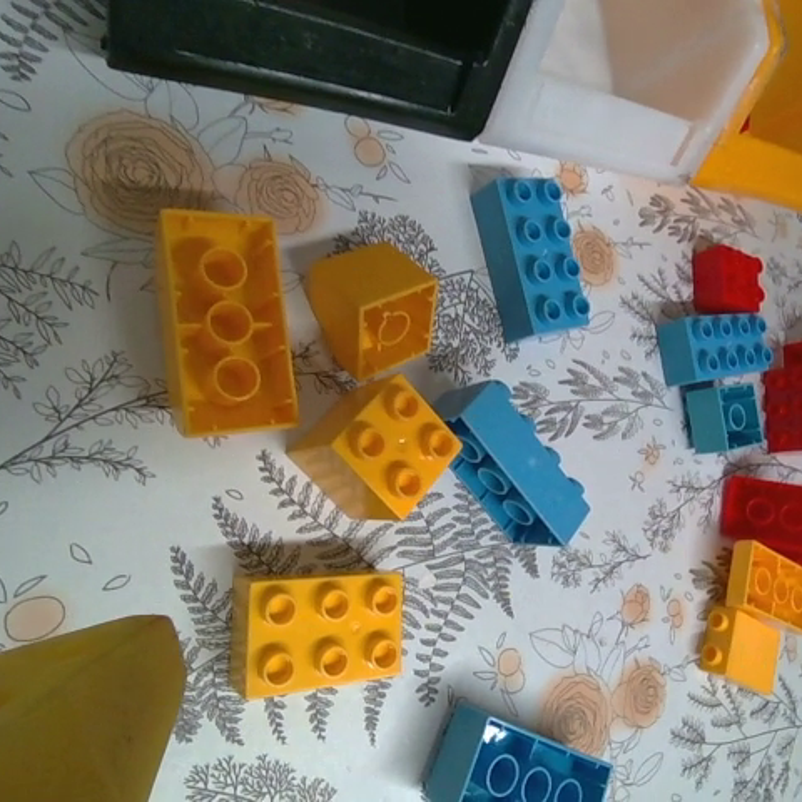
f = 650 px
Input: If the camera pans right, does the blue brick at (525,233) leave the frame earlier or later than whatever is at the centre right now? Answer in JSON.
Output: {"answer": "later"}
Input: Once the photo is flipped top to bottom, which side of the frame holds the white bin at (647,79), right or left? Answer in JSON.
Output: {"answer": "right"}
Input: Which way does the white bin at (647,79) travel if it's shoved outward, away from the photo's middle, left or right? Answer in JSON.
Output: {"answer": "right"}
